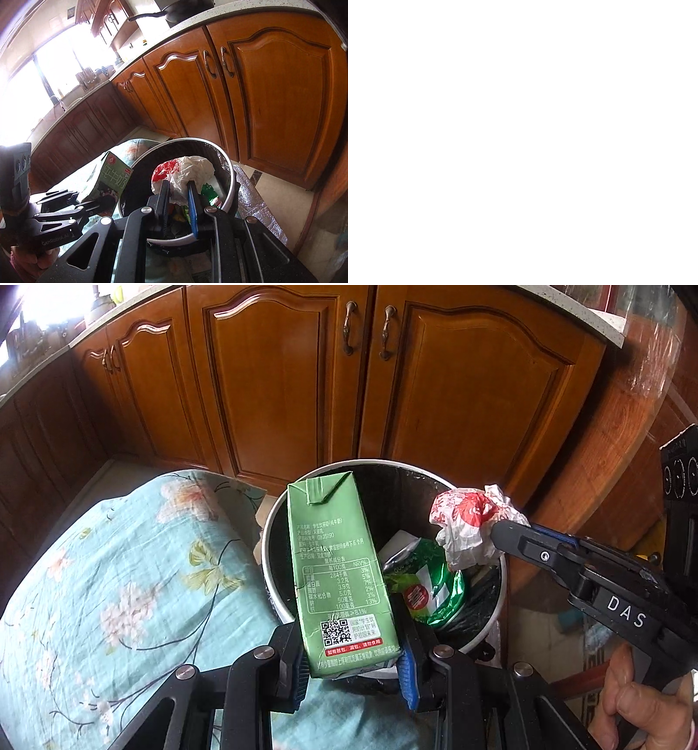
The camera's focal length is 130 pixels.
Less than 20 centimeters between the lens and point (247, 117)? Return a boolean.
Answer:
False
Checking: how far is point (289, 145) from my camera right now, in cm?
Answer:
38.3 centimeters.
Looking at this photo, what's the depth of point (271, 215), in cm?
Answer:
29.7 centimeters.
What's the depth of point (246, 122) in this frame, in cm?
Answer:
48.6 centimeters.
